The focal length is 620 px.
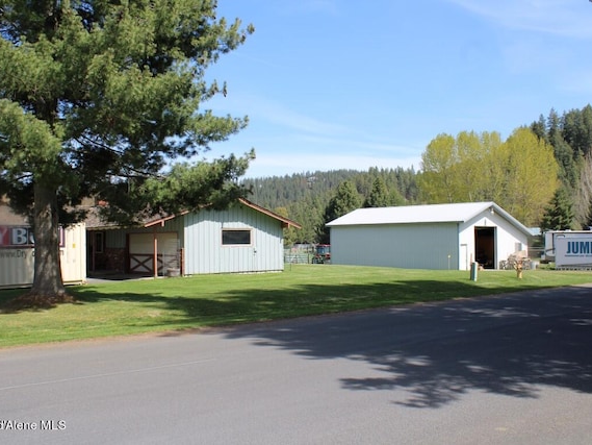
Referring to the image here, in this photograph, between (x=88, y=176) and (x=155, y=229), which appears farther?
(x=155, y=229)

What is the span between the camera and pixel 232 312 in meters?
17.7

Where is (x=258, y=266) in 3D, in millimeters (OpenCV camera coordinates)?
(-2104, 2454, 34510)

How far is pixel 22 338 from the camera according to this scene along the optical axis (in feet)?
41.4

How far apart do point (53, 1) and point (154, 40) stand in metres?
2.58

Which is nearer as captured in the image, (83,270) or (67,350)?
(67,350)

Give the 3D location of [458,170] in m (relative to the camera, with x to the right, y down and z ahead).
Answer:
(16.73, -5.36, 63.59)

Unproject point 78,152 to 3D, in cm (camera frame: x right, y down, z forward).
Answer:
(-594, -190, 1673)

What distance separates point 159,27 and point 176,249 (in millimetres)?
18250

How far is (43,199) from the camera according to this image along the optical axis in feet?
56.4

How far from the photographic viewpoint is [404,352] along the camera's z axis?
10.0m

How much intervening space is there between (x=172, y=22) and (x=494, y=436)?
42.8ft

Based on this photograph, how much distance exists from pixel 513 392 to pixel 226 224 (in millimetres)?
26845

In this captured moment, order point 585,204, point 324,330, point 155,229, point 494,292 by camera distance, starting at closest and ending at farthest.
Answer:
point 324,330 → point 494,292 → point 155,229 → point 585,204

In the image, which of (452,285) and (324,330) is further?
(452,285)

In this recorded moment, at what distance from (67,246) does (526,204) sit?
49002 mm

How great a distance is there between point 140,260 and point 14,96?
20414mm

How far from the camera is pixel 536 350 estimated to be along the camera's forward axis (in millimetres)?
10232

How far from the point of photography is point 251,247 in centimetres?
3422

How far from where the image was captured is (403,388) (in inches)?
299

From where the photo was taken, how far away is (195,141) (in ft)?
56.8

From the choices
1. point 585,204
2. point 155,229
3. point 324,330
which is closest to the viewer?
point 324,330

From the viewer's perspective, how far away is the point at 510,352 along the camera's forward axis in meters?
10.00
